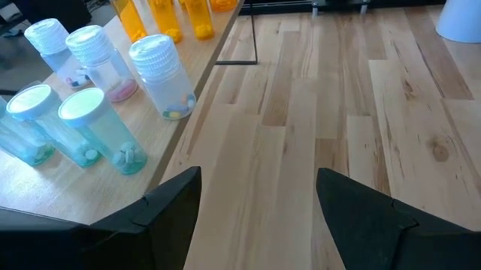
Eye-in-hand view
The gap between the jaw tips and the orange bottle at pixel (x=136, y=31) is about 28.1 centimeters.
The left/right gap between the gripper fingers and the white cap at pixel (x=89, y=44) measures 13.4 centimeters to the left.
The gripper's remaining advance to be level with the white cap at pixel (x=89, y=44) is 11.1 centimeters.
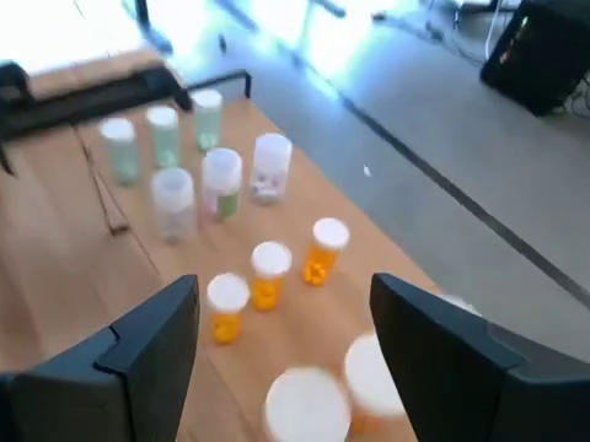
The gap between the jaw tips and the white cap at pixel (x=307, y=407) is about 13.0 centimeters.
